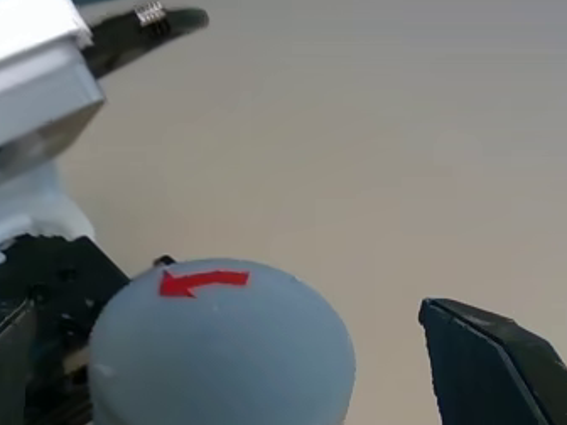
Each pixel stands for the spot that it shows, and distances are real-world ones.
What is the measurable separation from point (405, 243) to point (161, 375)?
36.5 centimetres

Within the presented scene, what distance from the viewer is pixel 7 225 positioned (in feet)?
0.614

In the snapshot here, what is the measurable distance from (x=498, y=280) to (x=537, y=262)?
1.39 inches

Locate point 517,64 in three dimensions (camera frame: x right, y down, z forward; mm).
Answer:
(222, -141, 703)

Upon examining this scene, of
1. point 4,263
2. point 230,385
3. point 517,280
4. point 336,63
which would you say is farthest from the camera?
point 336,63

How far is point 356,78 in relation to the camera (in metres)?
0.661

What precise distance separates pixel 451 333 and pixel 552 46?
2.265ft

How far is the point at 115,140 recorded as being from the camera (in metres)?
0.547

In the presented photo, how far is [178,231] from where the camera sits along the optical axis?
45.9 centimetres

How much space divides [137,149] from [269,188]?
11.6 centimetres

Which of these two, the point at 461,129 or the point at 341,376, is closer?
the point at 341,376

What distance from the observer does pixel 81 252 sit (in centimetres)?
18.6

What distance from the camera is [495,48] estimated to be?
731 mm

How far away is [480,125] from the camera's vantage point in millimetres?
603

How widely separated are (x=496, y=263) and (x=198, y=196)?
20.9 cm

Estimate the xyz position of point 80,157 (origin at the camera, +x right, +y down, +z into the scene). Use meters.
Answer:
(-0.162, -0.045, 0.521)

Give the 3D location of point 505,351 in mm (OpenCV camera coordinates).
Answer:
(34, 22, 106)

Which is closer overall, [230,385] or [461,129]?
[230,385]

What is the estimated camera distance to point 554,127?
0.607 meters

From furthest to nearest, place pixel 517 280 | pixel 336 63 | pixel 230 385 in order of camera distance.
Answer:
pixel 336 63 > pixel 517 280 > pixel 230 385

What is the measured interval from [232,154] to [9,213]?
0.360 metres

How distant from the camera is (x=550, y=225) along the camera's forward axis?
499 mm

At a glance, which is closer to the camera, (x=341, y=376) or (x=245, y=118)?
(x=341, y=376)
